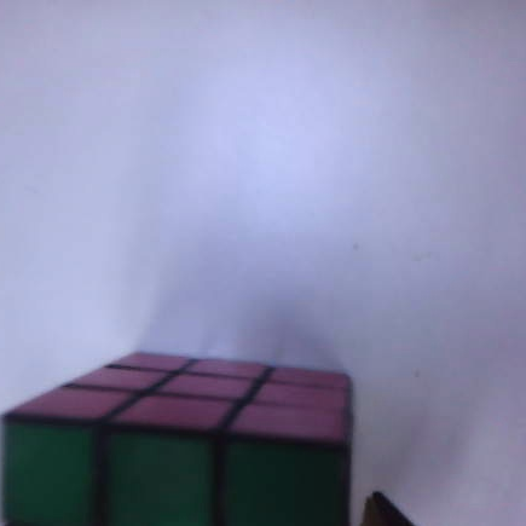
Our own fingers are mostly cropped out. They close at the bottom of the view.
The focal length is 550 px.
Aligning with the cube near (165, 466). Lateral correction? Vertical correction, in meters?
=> right 0.003, then up 0.012
